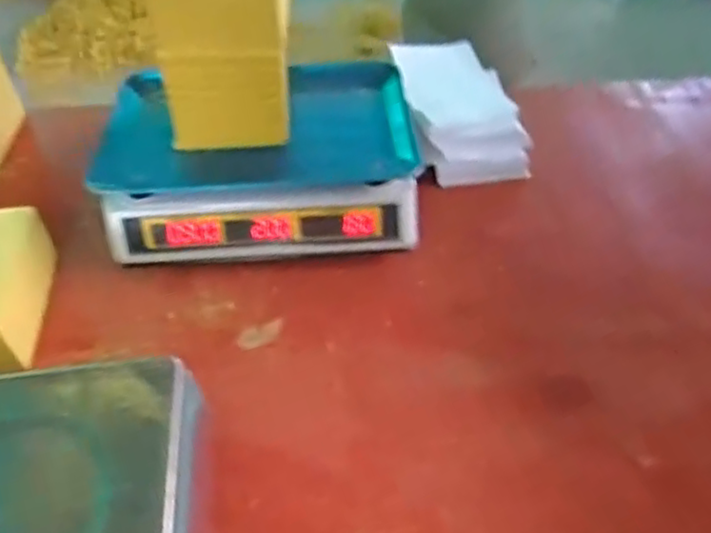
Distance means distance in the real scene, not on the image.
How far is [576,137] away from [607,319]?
47.0 centimetres

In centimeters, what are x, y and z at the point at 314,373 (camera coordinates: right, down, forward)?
(-3.7, 9.8, 61.4)

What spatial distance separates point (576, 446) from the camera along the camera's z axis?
0.552m

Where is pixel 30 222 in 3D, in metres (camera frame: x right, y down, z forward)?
(-0.325, -0.044, 0.676)

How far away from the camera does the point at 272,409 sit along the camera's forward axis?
58.2 centimetres

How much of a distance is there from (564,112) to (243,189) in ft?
2.186

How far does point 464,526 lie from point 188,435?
218 mm

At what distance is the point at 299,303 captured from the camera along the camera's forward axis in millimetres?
680

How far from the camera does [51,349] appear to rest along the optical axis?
0.633 meters

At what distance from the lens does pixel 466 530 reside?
51.1cm

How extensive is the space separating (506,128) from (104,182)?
0.462 m

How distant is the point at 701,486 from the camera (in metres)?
0.522

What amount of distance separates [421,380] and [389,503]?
11.8cm

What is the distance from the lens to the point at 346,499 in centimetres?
53.0

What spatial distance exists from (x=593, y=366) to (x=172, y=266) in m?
0.429

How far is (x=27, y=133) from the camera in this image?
0.965 m

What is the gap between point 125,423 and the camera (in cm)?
46.5

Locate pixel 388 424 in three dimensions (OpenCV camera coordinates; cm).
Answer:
(2.8, 13.4, 57.5)

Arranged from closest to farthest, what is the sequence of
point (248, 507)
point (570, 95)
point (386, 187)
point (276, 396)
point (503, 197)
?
point (248, 507)
point (276, 396)
point (386, 187)
point (503, 197)
point (570, 95)

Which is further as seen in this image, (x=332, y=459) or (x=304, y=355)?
(x=304, y=355)

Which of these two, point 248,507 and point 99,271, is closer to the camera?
point 248,507

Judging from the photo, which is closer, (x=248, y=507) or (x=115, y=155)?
(x=248, y=507)

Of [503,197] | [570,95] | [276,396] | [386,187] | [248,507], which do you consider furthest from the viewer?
[570,95]
